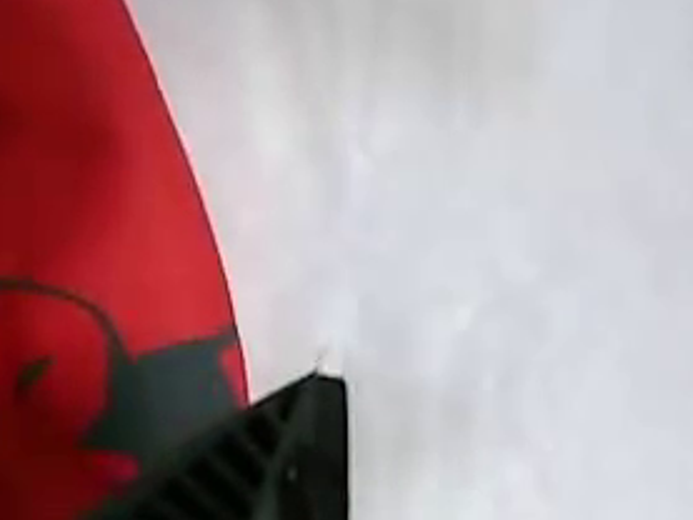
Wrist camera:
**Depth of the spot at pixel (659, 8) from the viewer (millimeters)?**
around 157 mm

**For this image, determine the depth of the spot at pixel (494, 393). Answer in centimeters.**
around 18.5 cm

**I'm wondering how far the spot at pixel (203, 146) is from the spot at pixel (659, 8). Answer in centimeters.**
around 6.8 cm

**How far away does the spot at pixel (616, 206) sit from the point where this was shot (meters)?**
around 0.170 m

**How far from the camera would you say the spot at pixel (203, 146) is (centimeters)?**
around 16.6 cm

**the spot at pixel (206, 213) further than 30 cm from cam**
nope

